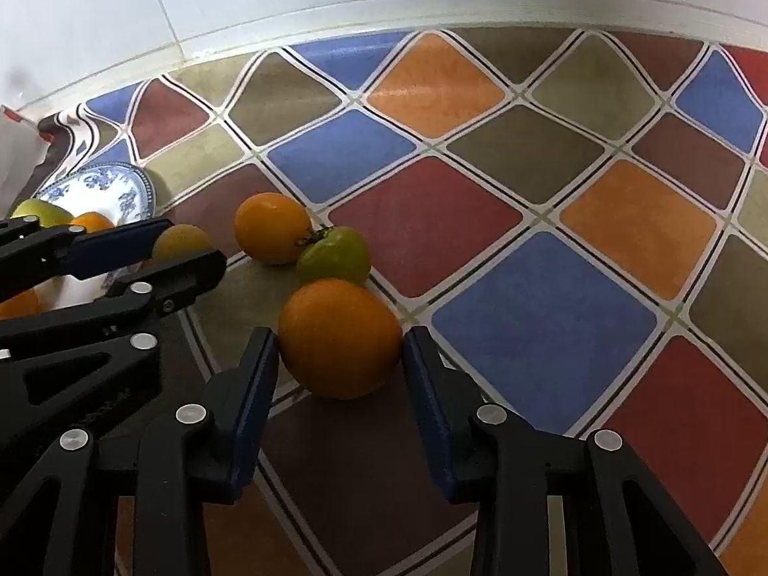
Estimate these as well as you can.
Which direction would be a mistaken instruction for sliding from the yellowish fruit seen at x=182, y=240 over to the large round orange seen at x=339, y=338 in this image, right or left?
left

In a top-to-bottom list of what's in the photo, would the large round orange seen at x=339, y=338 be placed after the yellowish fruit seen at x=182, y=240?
yes

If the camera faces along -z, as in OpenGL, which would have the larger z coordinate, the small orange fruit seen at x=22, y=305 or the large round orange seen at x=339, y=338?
the large round orange

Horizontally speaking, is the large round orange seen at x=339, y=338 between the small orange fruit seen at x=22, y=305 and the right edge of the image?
yes

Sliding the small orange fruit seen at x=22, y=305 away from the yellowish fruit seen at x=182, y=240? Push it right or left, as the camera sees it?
left

